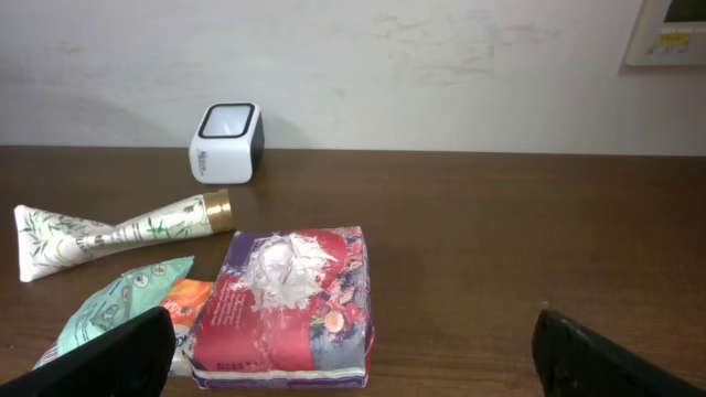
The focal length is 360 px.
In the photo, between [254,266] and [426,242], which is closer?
[254,266]

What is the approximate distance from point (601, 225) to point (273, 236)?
377 millimetres

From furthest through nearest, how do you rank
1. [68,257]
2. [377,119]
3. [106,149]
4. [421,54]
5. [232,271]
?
[106,149], [377,119], [421,54], [68,257], [232,271]

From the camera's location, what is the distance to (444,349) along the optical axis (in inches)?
10.92

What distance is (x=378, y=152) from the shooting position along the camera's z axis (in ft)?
2.04

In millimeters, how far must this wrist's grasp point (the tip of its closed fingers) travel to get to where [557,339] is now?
50

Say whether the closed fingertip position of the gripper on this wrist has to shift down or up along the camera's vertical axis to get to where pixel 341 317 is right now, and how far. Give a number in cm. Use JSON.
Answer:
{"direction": "down", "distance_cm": 4.5}

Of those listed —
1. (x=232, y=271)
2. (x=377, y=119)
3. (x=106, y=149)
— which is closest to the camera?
(x=232, y=271)

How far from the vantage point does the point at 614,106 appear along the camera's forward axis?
1.843 feet

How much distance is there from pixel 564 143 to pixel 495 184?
0.19 m

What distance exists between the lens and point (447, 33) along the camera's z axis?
533mm

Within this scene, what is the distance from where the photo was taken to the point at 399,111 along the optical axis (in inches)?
23.63

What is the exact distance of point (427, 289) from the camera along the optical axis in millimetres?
334

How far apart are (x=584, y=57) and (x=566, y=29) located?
5.3cm

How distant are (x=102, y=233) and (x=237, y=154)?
0.654 ft

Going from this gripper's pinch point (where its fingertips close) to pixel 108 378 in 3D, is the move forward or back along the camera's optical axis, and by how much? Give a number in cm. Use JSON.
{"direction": "back", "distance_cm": 2.3}

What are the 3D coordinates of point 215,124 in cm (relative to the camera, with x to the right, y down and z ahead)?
(-20.4, -11.1, 54.4)

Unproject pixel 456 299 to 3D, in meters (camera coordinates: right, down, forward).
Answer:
(0.096, 0.092, 0.322)

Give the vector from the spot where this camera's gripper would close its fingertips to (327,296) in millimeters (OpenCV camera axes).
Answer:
(-16, 35, 157)

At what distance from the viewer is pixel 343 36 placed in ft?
1.80

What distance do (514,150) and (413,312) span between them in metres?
0.42

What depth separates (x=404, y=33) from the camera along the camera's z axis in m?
0.54

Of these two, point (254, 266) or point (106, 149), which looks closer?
point (254, 266)

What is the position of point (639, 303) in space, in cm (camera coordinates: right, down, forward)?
(25.5, 9.4, 31.2)

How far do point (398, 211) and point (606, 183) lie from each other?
1.017 ft

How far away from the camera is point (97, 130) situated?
26.53 inches

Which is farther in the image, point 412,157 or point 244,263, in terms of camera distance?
point 412,157
